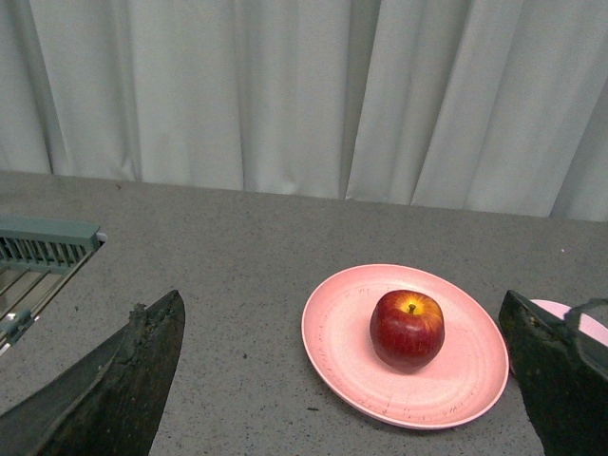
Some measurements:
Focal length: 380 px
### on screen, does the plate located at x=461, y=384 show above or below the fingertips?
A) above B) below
B) below

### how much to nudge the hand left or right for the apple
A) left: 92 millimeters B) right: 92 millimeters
B) right: 92 millimeters

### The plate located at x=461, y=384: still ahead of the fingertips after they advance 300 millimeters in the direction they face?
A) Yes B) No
B) No

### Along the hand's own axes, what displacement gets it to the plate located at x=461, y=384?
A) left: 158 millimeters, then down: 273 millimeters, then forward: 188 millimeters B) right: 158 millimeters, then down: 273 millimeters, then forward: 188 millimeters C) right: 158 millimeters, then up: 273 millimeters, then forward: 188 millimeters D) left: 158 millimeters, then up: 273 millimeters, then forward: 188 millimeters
B) right: 158 millimeters, then down: 273 millimeters, then forward: 188 millimeters

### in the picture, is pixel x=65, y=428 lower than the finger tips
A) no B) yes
B) yes

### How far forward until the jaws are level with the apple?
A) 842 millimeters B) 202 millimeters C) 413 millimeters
B) 202 millimeters

